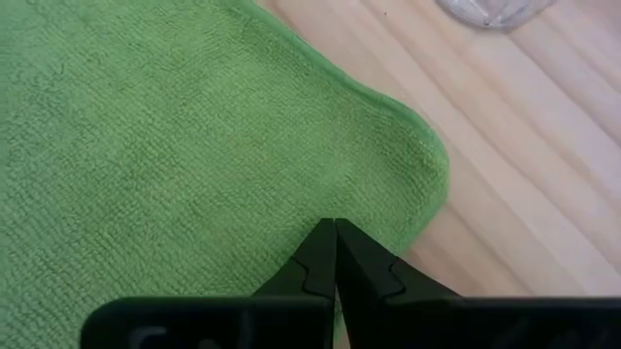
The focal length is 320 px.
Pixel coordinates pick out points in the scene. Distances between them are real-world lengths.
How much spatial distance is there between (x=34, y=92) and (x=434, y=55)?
0.564 feet

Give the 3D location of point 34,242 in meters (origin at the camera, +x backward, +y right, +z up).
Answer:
(-0.103, -0.091, -0.022)

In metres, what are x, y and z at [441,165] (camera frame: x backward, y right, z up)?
(-0.127, 0.053, 0.005)

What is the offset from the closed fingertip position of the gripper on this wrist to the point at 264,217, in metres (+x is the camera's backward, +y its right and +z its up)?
(-0.007, -0.027, 0.003)

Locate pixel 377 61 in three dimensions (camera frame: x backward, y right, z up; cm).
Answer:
(-14.8, 3.2, 5.4)

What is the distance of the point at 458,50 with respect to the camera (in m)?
0.16

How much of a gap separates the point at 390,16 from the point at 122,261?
0.16m

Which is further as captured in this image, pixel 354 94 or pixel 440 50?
pixel 440 50

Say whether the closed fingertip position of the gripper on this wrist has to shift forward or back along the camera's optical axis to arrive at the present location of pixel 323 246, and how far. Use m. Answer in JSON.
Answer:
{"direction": "back", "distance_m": 0.028}

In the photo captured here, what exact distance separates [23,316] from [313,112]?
0.388 ft

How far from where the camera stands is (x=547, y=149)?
146 millimetres

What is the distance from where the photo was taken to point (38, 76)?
120 millimetres

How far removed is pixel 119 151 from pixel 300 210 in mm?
70

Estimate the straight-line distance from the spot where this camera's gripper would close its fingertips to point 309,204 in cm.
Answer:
1.7

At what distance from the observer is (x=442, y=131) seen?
14.1 cm

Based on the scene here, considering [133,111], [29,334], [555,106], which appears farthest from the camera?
[555,106]

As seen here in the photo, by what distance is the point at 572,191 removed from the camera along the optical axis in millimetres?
140

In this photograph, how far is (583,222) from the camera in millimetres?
135

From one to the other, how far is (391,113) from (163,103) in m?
0.09

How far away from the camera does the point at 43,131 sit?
11.4 cm

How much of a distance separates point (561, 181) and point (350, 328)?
0.12m

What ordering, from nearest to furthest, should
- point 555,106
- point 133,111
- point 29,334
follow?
1. point 29,334
2. point 133,111
3. point 555,106

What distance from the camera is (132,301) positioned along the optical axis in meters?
0.04

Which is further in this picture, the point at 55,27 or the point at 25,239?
the point at 55,27

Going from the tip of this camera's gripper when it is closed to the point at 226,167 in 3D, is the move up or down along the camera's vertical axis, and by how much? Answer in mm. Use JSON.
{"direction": "up", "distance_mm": 22}

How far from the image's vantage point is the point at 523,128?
148 millimetres
